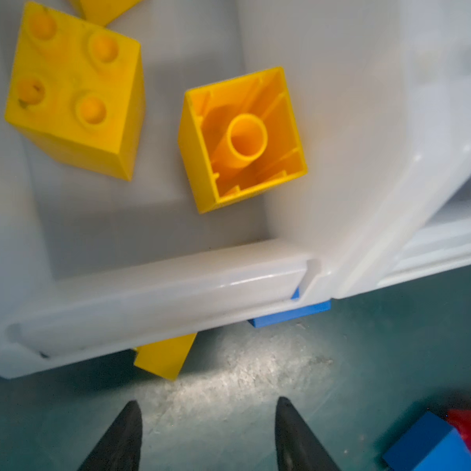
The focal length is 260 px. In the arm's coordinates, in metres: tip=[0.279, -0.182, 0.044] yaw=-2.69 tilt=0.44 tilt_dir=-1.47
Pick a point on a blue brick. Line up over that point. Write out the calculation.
Blue brick: at (429, 448)
Going straight down, the gripper lands at: (193, 359)
Offset right in the image ~ 0.127 m
Offset up in the image ~ -0.049 m
Image right, in the arm's axes = (cos(yaw), sin(yaw)) = (cos(-2.69), sin(-2.69)) = (-0.900, -0.436)
Image up, in the arm's axes = (-sin(yaw), cos(yaw)) = (0.436, -0.900)
Move = offset right * image right + offset up * image up = 0.127 * (-0.900, -0.436) + (-0.049) * (0.436, -0.900) = (-0.136, -0.011) m
Goal = tip + move = (0.279, -0.182) + (-0.136, -0.011) = (0.143, -0.193) m
Distance to move = sqrt((-0.136)**2 + (-0.011)**2) = 0.136 m
Lined up already (within 0.02 m)? 0.136 >= 0.02, so no
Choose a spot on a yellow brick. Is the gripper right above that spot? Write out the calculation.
Yellow brick: at (239, 139)
Going straight down, the gripper lands at: (193, 359)
Offset right in the image ~ 0.011 m
Offset up in the image ~ 0.087 m
Image right, in the arm's axes = (cos(yaw), sin(yaw)) = (cos(-2.69), sin(-2.69)) = (-0.900, -0.436)
Image up, in the arm's axes = (-sin(yaw), cos(yaw)) = (0.436, -0.900)
Move = offset right * image right + offset up * image up = 0.011 * (-0.900, -0.436) + 0.087 * (0.436, -0.900) = (0.028, -0.083) m
Goal = tip + move = (0.279, -0.182) + (0.028, -0.083) = (0.307, -0.265) m
Distance to move = sqrt(0.028**2 + (-0.083)**2) = 0.088 m
Lined up (within 0.02 m)? 0.088 >= 0.02, so no
